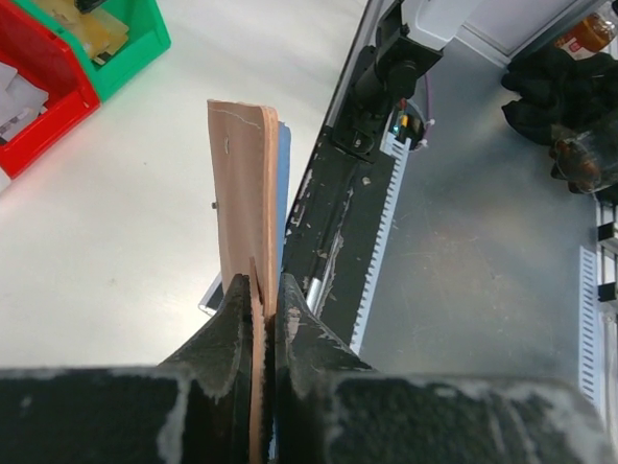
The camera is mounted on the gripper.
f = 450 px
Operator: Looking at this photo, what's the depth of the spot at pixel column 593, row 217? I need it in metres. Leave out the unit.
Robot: 0.802
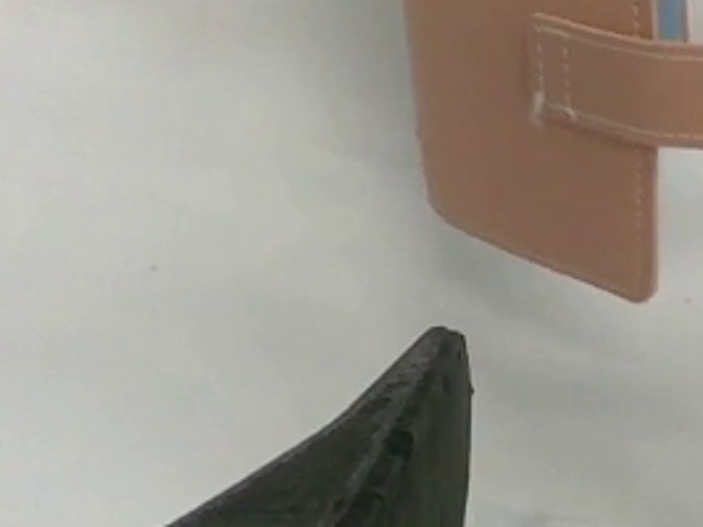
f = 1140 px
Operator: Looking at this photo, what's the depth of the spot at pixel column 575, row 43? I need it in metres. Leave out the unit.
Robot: 0.205
